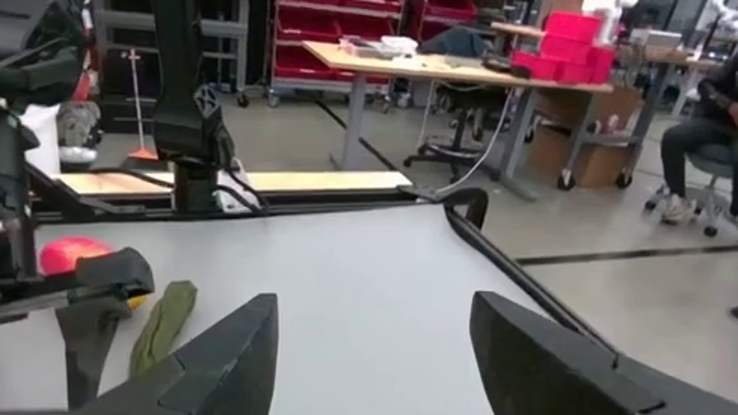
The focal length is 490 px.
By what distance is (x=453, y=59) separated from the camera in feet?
9.759

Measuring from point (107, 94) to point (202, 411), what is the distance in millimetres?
3543

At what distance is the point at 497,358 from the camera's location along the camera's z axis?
9.3 centimetres

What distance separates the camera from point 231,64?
4048mm

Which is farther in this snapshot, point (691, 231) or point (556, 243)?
point (691, 231)

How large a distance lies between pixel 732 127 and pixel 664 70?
65.6cm

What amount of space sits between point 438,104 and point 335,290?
3058mm

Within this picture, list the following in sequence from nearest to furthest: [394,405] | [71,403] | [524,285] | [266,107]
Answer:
[71,403] < [394,405] < [524,285] < [266,107]

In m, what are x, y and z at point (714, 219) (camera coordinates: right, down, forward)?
(2.141, 0.080, 3.215)

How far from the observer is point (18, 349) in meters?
0.379

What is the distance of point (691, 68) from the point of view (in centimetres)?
337.2

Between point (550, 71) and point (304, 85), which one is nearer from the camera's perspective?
point (550, 71)

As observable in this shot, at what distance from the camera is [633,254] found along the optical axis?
2.685 m

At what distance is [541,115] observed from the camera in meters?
3.523

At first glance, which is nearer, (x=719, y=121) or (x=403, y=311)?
(x=403, y=311)

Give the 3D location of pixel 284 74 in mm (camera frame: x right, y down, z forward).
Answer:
(-734, -1136, 4186)

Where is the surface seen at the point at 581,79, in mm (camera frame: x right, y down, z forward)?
(1188, -719, 2884)

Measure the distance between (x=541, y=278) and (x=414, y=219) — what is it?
1757 millimetres

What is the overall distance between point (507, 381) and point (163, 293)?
1.354 ft

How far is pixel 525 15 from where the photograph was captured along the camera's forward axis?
13.749ft

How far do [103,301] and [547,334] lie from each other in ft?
0.807

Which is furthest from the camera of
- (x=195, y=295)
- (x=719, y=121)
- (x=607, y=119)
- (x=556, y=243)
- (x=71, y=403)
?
(x=607, y=119)

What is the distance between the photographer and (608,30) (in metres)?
3.003
